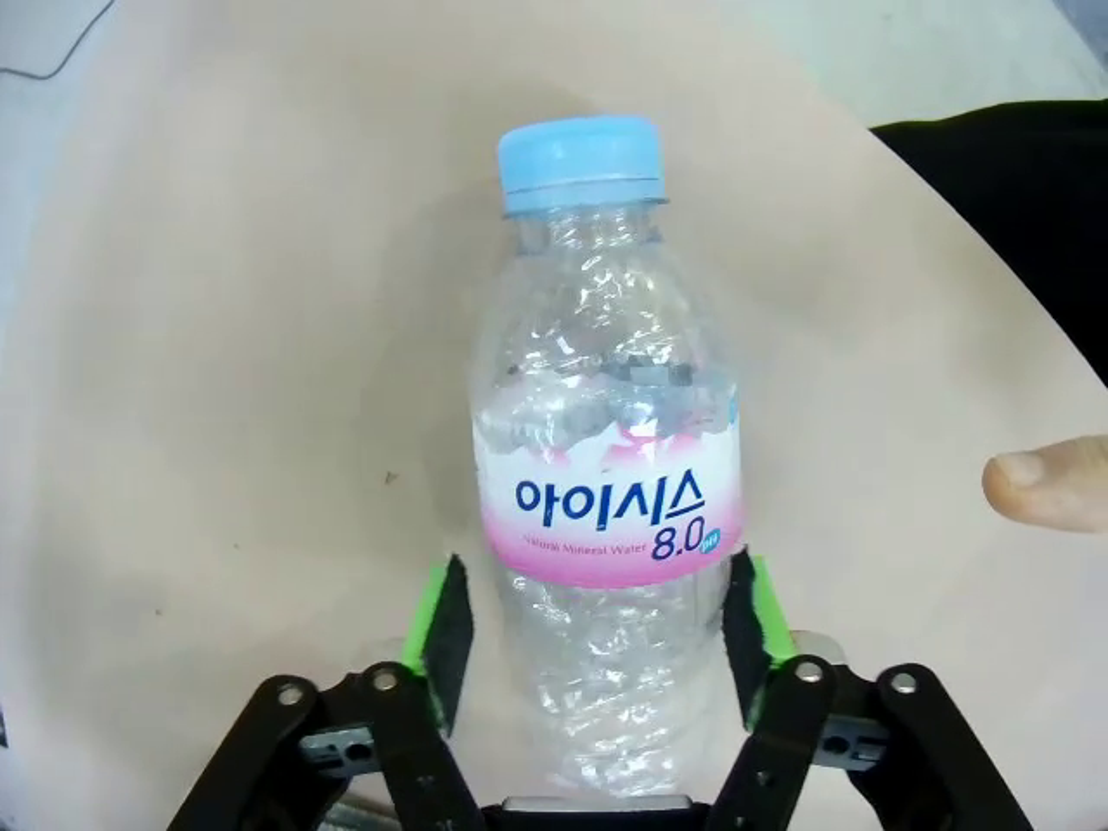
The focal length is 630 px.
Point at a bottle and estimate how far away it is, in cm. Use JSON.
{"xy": [606, 393], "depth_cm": 10.9}
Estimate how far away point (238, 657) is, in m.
0.178
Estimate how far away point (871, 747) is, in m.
0.089
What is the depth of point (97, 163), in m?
0.126
